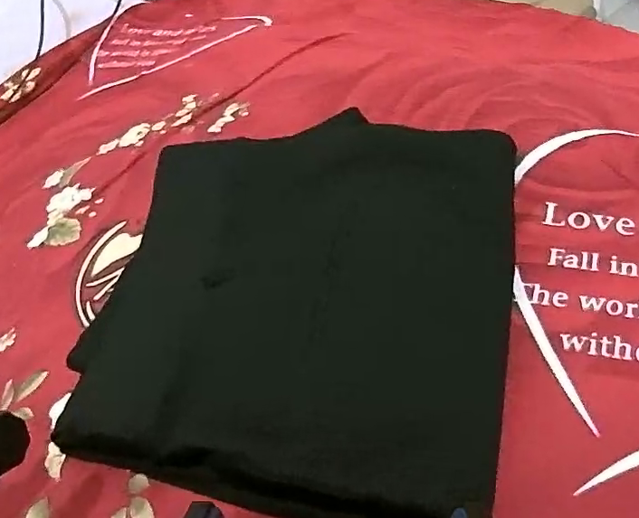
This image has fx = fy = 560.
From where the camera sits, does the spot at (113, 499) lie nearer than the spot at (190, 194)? yes
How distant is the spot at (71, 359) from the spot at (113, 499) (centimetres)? 7.6 centimeters
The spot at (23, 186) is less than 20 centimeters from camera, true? no
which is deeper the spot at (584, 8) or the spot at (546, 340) the spot at (584, 8)
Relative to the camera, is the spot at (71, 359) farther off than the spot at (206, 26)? no
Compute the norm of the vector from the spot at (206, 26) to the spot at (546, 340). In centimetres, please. 51.7 centimeters
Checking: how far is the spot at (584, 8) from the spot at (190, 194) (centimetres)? 163.7 centimeters
